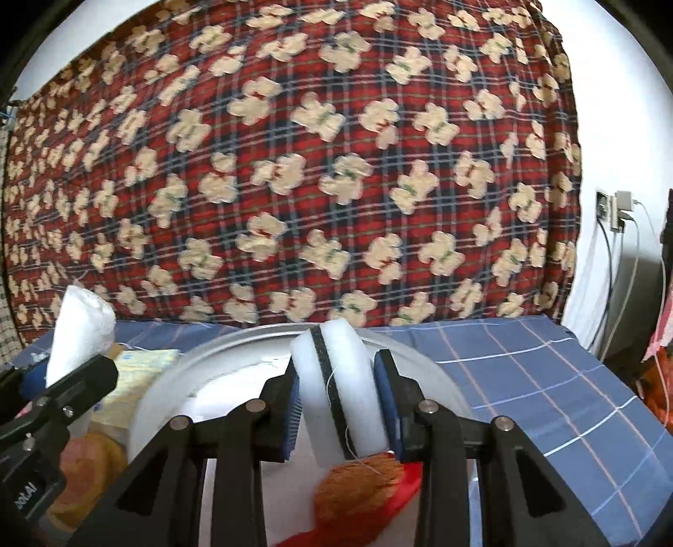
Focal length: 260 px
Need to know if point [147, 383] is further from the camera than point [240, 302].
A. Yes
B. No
B.
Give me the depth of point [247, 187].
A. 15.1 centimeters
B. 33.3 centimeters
B.
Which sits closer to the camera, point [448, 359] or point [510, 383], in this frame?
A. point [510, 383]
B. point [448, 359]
A.
